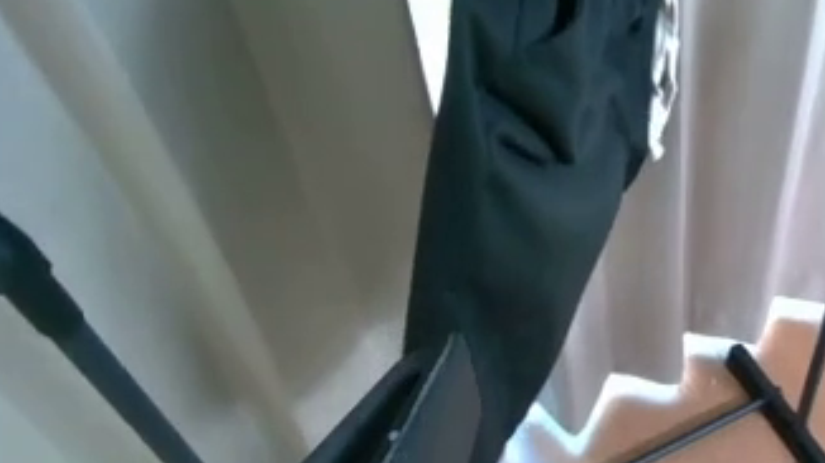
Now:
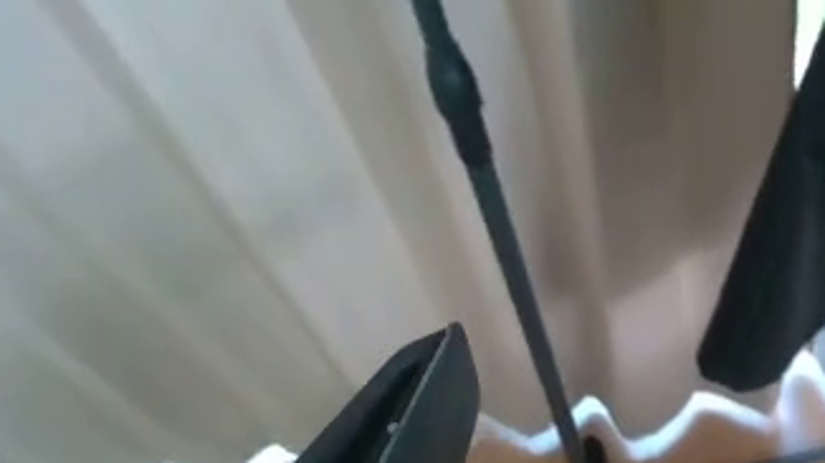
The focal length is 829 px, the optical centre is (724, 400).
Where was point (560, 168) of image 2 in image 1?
[190, 279]
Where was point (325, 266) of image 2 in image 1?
out of view
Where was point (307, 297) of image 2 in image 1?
out of view
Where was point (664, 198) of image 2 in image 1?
[327, 285]
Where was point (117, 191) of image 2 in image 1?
out of view
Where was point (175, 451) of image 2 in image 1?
out of view
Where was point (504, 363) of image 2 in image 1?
out of view
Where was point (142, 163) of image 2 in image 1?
out of view
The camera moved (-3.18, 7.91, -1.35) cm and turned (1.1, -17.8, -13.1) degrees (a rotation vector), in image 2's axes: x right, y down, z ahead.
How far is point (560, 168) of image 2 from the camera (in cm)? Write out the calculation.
Same point in image 1: (190, 279)
Lens distortion: small
Without the rotation = (190, 279) rotated by (-1.1, 17.8, 13.1) degrees = (534, 234)
Parallax in y = 234 - 168 = 66 px
Pixels from centre = 234 - 400 = -166 px
Depth = (focal length * move down - pixels from centre * move ahead) / parallax = (829 * 7.91 - (-166) * (-1.35)) / 66 = (6557.39 - 224.1) / 66 = 6333.29 / 66 = 96.0 cm
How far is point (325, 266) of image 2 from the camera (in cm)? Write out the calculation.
Same point in image 1: out of view, so can't triangulate
Estimated depth: about 103.0 cm
